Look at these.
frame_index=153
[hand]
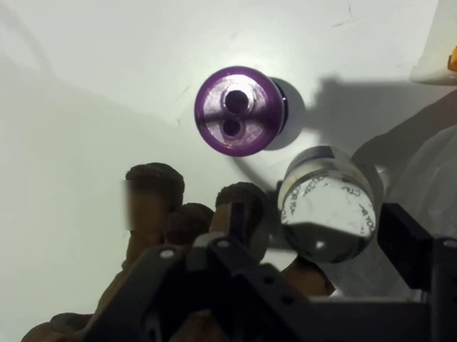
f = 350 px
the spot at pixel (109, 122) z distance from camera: 255 mm
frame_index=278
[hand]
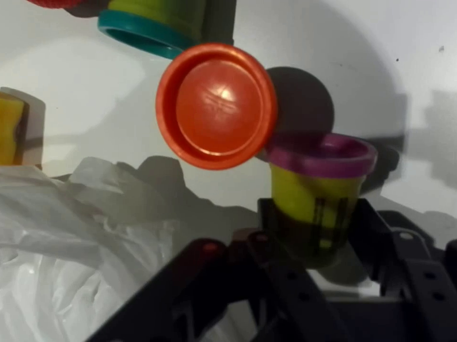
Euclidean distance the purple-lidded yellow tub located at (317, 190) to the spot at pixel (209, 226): 94 mm
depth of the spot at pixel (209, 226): 217 mm
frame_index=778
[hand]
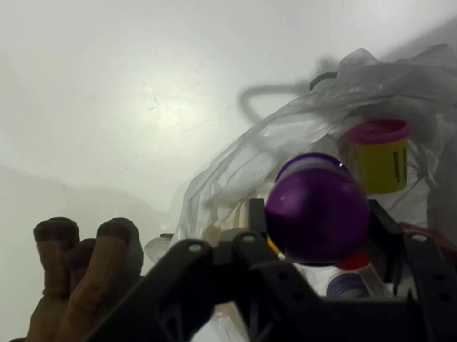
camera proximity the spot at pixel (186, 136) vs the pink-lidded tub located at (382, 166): The pink-lidded tub located at (382, 166)
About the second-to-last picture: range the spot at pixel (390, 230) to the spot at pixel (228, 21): 136 mm
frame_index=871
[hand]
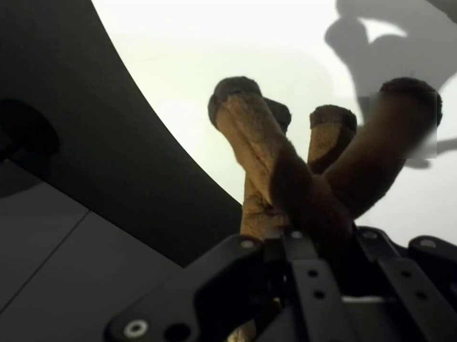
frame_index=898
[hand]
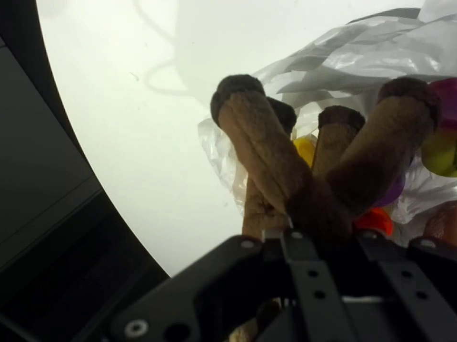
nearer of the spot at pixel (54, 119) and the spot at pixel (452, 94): The spot at pixel (452, 94)
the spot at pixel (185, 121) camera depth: 423 mm
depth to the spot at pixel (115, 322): 87 mm
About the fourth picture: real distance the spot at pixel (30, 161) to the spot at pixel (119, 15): 1831 mm
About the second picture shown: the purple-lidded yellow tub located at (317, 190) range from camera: 141 mm
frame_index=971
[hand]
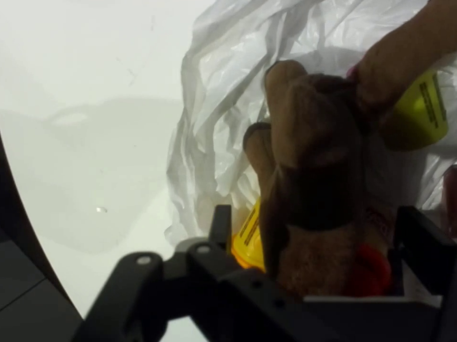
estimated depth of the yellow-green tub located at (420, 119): 212 mm
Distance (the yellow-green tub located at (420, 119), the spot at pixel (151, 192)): 267 mm
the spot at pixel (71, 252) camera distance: 504 mm
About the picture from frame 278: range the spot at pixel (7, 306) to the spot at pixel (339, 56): 297 mm
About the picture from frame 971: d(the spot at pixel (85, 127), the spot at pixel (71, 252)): 212 mm
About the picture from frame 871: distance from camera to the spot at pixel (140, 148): 1635 mm
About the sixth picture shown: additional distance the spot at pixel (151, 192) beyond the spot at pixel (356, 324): 293 mm
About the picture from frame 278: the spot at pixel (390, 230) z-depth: 128 mm
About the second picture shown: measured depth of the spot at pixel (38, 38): 232 mm
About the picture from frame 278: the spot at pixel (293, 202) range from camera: 148 mm
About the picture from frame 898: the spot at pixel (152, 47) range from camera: 379 mm
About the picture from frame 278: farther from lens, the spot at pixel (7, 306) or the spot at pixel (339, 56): The spot at pixel (7, 306)
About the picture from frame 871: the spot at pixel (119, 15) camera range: 398 mm
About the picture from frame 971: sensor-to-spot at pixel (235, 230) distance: 294 mm
